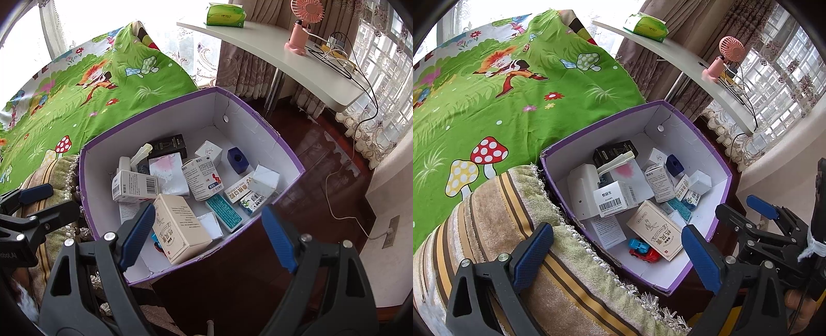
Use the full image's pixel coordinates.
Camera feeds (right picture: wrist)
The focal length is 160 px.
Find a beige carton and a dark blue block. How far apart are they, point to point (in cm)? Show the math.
Beige carton: at (657, 232), depth: about 23.4 cm
Dark blue block: at (674, 164), depth: about 38.0 cm
Difference across the image: about 14.6 cm
Depth difference = 38.0 - 23.4 = 14.6 cm
Total distance = sqrt(difference across the image^2 + depth difference^2) = sqrt(14.6^2 + 14.6^2) = 20.6 cm
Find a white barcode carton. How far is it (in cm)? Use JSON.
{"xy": [613, 198], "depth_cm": 20.5}
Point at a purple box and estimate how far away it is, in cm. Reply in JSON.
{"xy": [719, 166], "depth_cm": 31.2}
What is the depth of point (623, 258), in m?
0.256
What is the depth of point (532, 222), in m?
0.103
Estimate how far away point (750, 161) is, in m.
1.158
